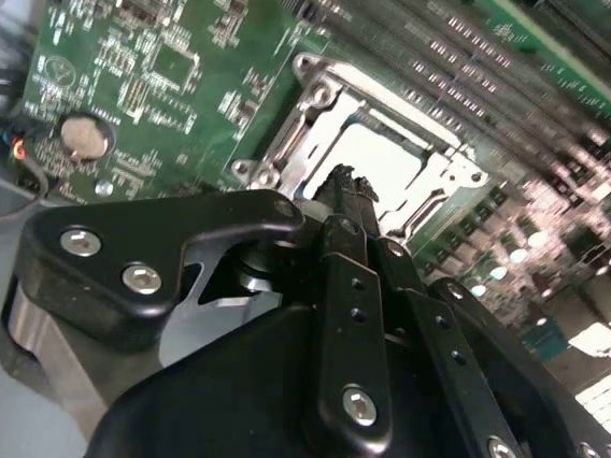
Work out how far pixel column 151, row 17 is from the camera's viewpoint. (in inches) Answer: 6.0 in
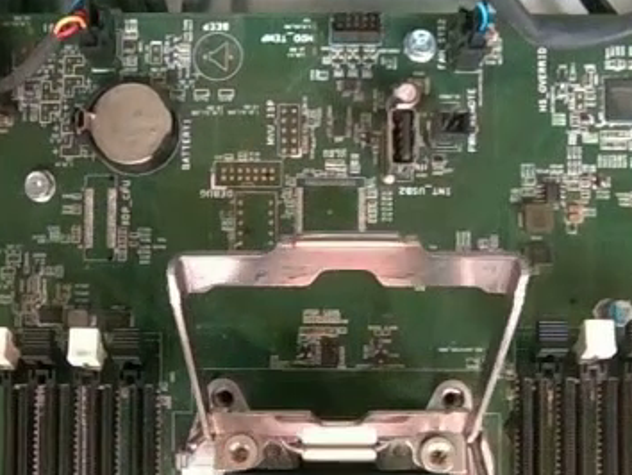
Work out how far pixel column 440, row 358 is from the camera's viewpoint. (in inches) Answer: 6.8 in
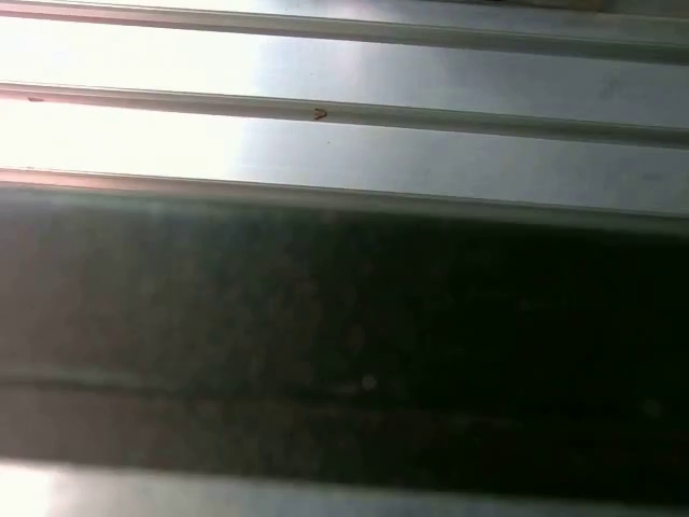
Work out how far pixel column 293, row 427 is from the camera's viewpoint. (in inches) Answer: 7.4 in
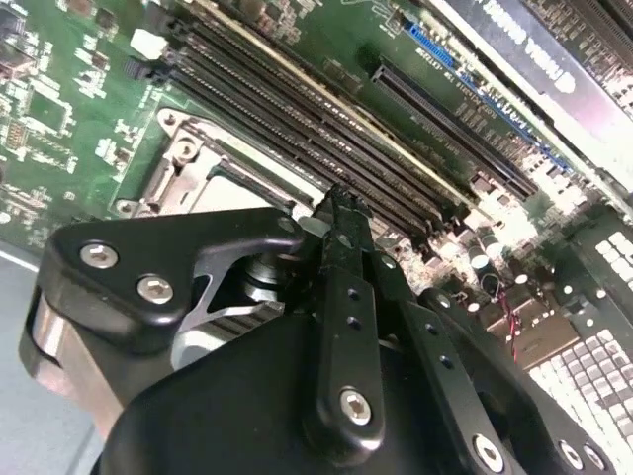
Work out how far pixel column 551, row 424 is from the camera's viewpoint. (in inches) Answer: 3.2 in
